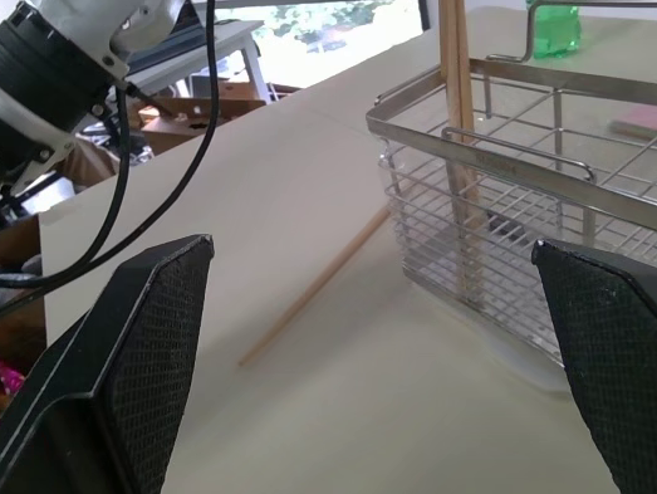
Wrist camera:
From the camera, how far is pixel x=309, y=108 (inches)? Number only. 27.2
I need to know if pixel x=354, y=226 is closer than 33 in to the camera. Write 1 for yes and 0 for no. 1
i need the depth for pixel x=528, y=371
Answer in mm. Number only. 291
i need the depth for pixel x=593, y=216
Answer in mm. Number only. 206
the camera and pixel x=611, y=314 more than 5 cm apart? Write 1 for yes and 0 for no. 1
